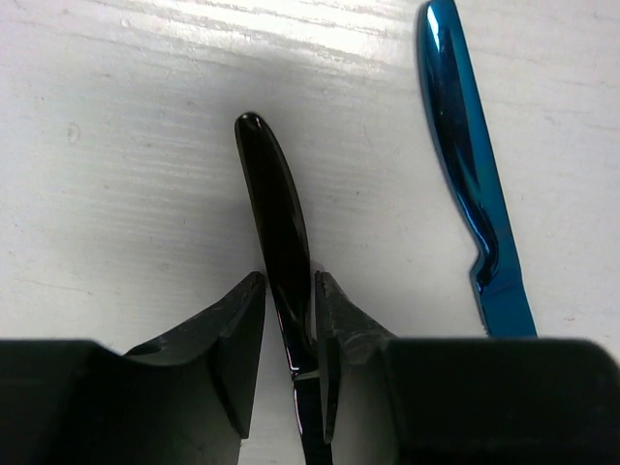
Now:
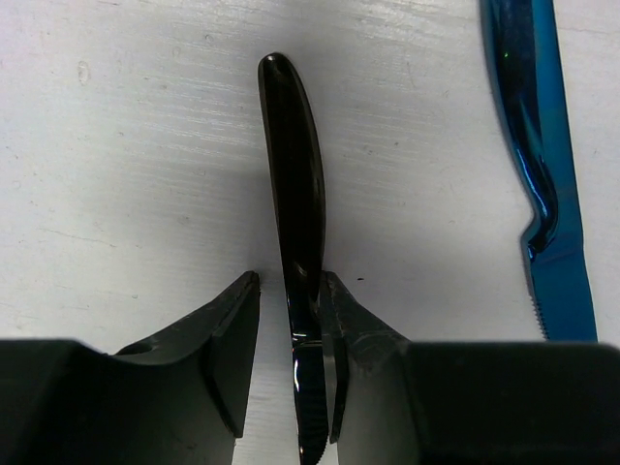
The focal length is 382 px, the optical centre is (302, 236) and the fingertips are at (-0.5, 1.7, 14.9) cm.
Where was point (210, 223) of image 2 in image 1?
[189, 268]
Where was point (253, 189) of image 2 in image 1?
[230, 236]
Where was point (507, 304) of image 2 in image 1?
[463, 332]
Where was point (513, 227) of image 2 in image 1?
[462, 263]
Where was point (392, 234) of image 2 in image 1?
[358, 273]
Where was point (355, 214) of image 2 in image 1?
[324, 256]
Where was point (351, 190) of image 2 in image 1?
[319, 235]
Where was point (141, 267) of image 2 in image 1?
[118, 314]
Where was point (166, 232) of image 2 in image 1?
[144, 278]
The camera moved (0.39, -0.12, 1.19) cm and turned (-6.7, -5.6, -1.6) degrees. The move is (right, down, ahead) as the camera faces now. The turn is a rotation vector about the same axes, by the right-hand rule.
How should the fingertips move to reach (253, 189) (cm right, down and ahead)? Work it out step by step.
In image 1: (230, 236)
Lens distortion: small
Without the rotation = (230, 236) rotated by (6.7, 5.6, 1.6) degrees = (268, 190)
Shift in x = 268 - 253 = 15 px
Pixels from centre = 268 - 302 = -34 px
Depth = (focal length * move right - pixels from centre * move ahead) / shift = (382 * 0.39 - (-34) * 1.19) / 15 = (148.98 - (-40.46)) / 15 = 189.44 / 15 = 12.6 cm
Right of the camera = (x - centre x) * depth / focal length = (253 - 302) * 12.6 / 382 = -1.6 cm
Down from the camera = (y - centre y) * depth / focal length = (189 - 236) * 12.6 / 382 = -1.6 cm
Offset = (right, down, depth) - fingertips = (-1.6, -1.6, 12.6) - (-0.5, 1.7, 14.9) = (-1.1, -3.3, -2.3) cm
Would the fingertips close on that exact spot? no
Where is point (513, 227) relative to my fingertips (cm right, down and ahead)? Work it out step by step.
In image 1: (462, 263)
Lens distortion: small
Without the rotation = (462, 263) rotated by (6.7, 5.6, 1.6) degrees = (507, 224)
Shift in x = 507 - 513 = -6 px, too small to triangulate
Estimated depth ~ 13.6 cm
Right of the camera = (x - centre x) * depth / focal length = (513 - 302) * 13.6 / 382 = 7.5 cm
Down from the camera = (y - centre y) * depth / focal length = (227 - 236) * 13.6 / 382 = -0.3 cm
Offset = (right, down, depth) - fingertips = (7.5, -0.3, 13.6) - (-0.5, 1.7, 14.9) = (8.0, -2.0, -1.3) cm
Would the fingertips close on that exact spot? no
